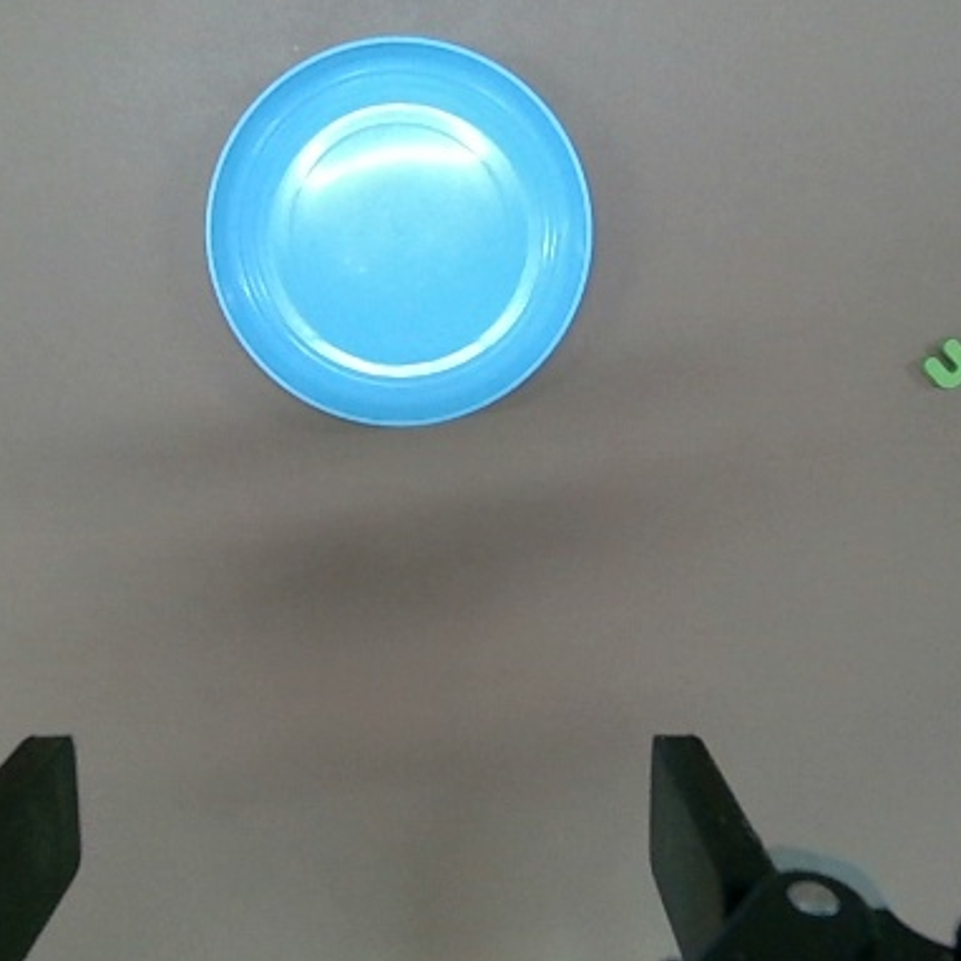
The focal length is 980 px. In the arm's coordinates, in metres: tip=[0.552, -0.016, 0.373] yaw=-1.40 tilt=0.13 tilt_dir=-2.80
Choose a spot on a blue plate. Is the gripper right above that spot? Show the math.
Blue plate: pixel (401, 220)
Spot straight below the gripper: (393, 357)
Offset right in the image ≈ 0.006 m
Offset up in the image ≈ 0.073 m
Image right, in the arm's axes = (cos(yaw), sin(yaw)) = (cos(-1.40), sin(-1.40)) = (0.170, -0.985)
Image up, in the arm's axes = (-sin(yaw), cos(yaw)) = (0.985, 0.170)
Move = offset right × image right + offset up × image up = 0.006 × (0.170, -0.985) + 0.073 × (0.985, 0.170) = (0.073, 0.007) m
New position = tip + move = (0.552, -0.016) + (0.073, 0.007) = (0.625, -0.009) m
Distance to move = √(0.073² + 0.007²) = 0.073 m
Lined up (within 0.02 m)? 0.073 ≥ 0.02, so no
